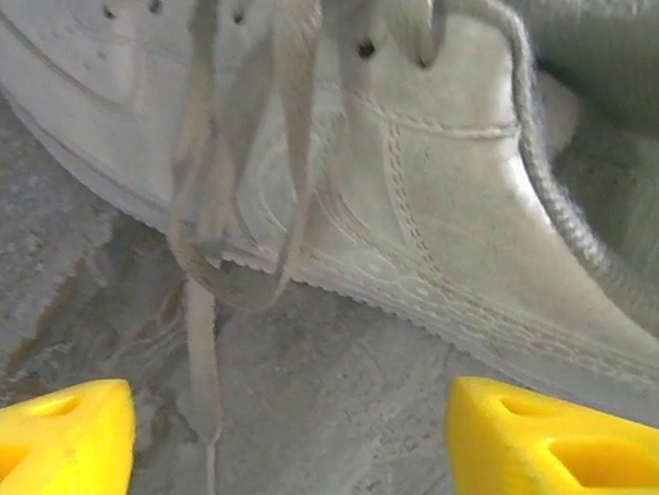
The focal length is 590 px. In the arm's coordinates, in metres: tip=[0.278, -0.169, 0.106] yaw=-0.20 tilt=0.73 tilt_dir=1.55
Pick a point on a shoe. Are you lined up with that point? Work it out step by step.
Shoe: pixel (439, 123)
Going straight down, the gripper lands at: (337, 385)
Error right in the image ≈ 0.026 m
Error up in the image ≈ 0.046 m
Image right, in the arm's axes = (cos(yaw), sin(yaw)) = (cos(-0.20), sin(-0.20)) = (0.980, -0.199)
Image up, in the arm's axes = (-sin(yaw), cos(yaw)) = (0.199, 0.980)
Move = error right × image right + error up × image up = 0.026 × (0.980, -0.199) + 0.046 × (0.199, 0.980) = (0.035, 0.040) m
Target = tip + move = (0.278, -0.169) + (0.035, 0.040) = (0.313, -0.129) m
Distance to move = √(0.035² + 0.040²) = 0.053 m
Lined up (within 0.02 m)? 0.053 ≥ 0.02, so no
